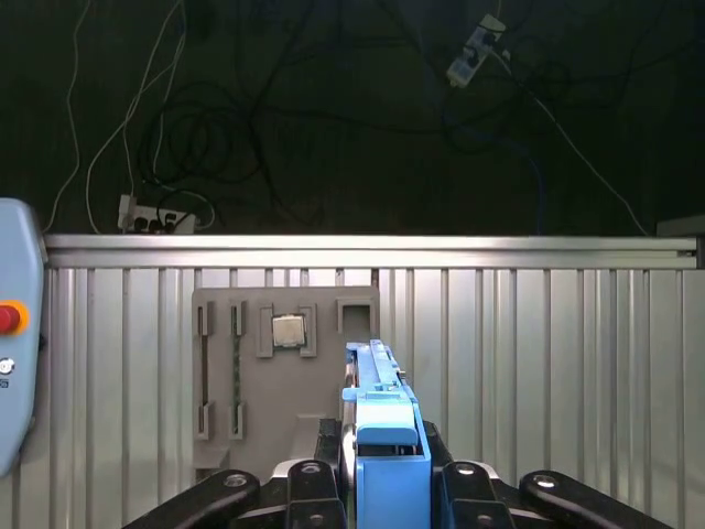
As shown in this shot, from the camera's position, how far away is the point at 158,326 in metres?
0.485

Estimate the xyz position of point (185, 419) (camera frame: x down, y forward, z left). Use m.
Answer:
(0.167, 0.486, 0.187)

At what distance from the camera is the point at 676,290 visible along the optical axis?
50.9 cm

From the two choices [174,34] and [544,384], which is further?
[174,34]

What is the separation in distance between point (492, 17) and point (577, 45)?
28.2 cm

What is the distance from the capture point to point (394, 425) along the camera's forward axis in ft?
0.400

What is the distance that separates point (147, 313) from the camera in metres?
0.485

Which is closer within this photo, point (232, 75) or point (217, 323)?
point (217, 323)

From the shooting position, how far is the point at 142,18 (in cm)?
131.0

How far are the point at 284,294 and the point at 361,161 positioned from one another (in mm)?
927

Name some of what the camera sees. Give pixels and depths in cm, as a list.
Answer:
- disk (380, 402): 13.6 cm
- grey fixture plate (288, 386): 47.9 cm
- ribbed aluminium table (551, 365): 50.0 cm

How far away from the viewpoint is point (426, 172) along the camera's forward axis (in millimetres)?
1335

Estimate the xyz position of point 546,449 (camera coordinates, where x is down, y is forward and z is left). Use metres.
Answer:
(0.206, 0.498, -0.224)

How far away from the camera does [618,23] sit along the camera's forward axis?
1.348m

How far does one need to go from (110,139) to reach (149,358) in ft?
3.570

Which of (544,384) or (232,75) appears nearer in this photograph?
(544,384)

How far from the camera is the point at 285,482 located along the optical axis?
0.348 ft

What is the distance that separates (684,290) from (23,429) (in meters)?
0.748
